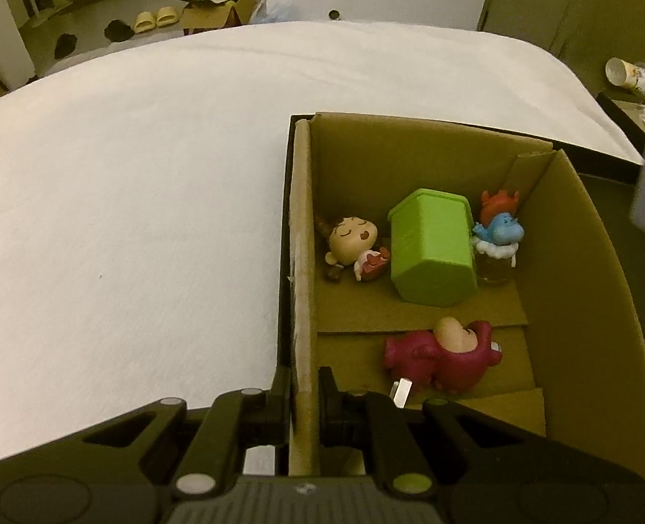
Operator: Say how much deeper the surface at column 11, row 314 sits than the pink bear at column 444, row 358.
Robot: About 3.8 cm.
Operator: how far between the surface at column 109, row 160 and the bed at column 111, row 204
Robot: About 6.0 cm.
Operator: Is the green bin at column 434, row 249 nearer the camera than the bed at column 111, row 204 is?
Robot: Yes.
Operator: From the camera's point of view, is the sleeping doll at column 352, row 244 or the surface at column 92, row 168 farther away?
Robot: The surface at column 92, row 168.
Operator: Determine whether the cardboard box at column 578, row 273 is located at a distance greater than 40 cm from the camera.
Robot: No.
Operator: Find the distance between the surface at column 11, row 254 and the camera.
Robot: About 24.3 cm.
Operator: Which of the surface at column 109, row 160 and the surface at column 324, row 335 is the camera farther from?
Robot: The surface at column 109, row 160.
